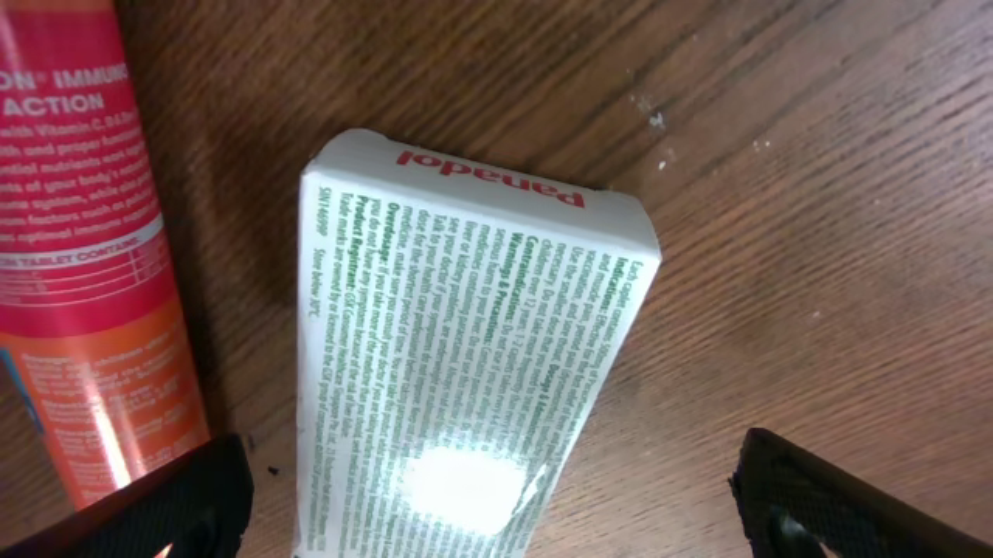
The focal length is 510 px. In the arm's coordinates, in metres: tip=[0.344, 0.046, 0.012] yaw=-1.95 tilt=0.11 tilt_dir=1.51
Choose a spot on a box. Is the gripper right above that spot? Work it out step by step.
Box: at (464, 405)
Spot straight below the gripper: (493, 458)
Gap right in the image ~ -0.004 m
Gap up in the image ~ 0.018 m
Image right, in the arm's axes = (cos(yaw), sin(yaw)) = (cos(-1.95), sin(-1.95)) = (-0.370, -0.929)
Image up, in the arm's axes = (-sin(yaw), cos(yaw)) = (0.929, -0.370)
Move = gap right * image right + gap up * image up = -0.004 * (-0.370, -0.929) + 0.018 * (0.929, -0.370) = (0.018, -0.003) m
Goal = tip + move = (0.344, 0.046) + (0.018, -0.003) = (0.362, 0.043) m
Length of the move = sqrt(0.018**2 + (-0.003)**2) = 0.018 m
Lined up (within 0.02 m)? 0.018 < 0.02, so yes
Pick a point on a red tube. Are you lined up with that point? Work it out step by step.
Red tube: at (93, 265)
Spot straight below the gripper: (493, 458)
Gap right in the image ~ -0.064 m
Gap up in the image ~ 0.038 m
Image right, in the arm's axes = (cos(yaw), sin(yaw)) = (cos(-1.95), sin(-1.95)) = (-0.370, -0.929)
Image up, in the arm's axes = (-sin(yaw), cos(yaw)) = (0.929, -0.370)
Move = gap right * image right + gap up * image up = -0.064 * (-0.370, -0.929) + 0.038 * (0.929, -0.370) = (0.059, 0.045) m
Goal = tip + move = (0.344, 0.046) + (0.059, 0.045) = (0.403, 0.091) m
Length of the move = sqrt(0.059**2 + 0.045**2) = 0.074 m
Lined up (within 0.02 m)? 0.074 >= 0.02, so no
